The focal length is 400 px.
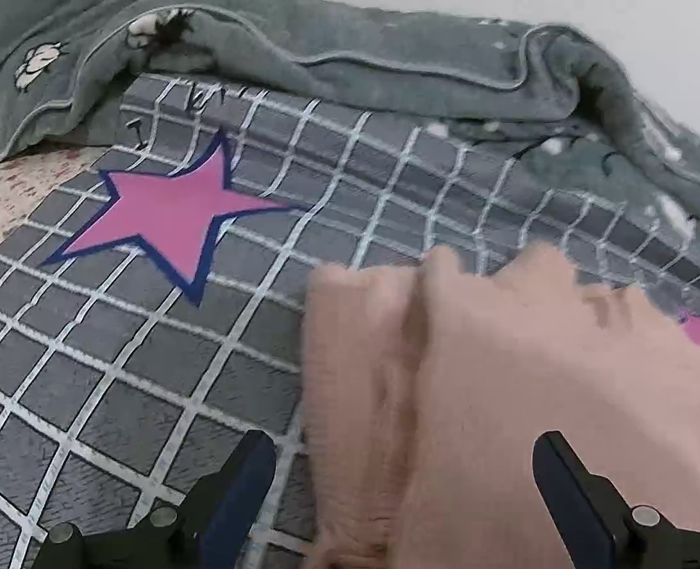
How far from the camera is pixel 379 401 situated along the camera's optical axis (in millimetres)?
139

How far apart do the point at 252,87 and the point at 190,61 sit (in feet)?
0.261

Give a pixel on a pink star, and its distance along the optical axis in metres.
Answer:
(174, 213), 0.246 metres

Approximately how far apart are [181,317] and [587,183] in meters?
0.346

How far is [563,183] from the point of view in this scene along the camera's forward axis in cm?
31.3

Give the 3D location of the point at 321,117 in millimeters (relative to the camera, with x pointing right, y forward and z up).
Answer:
(-26, 296, 133)

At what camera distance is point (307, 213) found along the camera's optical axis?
272mm

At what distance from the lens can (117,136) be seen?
30.5 centimetres

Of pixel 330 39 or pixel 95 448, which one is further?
pixel 330 39

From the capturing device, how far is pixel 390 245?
0.872 ft

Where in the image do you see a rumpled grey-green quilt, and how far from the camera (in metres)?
(347, 53), 0.322 metres

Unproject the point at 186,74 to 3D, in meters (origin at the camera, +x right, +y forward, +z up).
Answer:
(-0.156, 0.307, 0.197)

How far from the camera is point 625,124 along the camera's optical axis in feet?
1.031

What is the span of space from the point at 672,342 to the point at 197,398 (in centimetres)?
32.8

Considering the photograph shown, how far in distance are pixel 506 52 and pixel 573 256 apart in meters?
0.233

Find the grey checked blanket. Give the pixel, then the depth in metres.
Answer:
(90, 399), 0.137 metres

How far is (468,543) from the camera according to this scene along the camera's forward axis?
10.2 centimetres

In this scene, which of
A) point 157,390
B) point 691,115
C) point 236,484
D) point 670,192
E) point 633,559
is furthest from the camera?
point 691,115

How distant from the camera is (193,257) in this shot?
0.218 metres

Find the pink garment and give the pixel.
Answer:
(535, 427)

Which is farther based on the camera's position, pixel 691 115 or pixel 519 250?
pixel 691 115
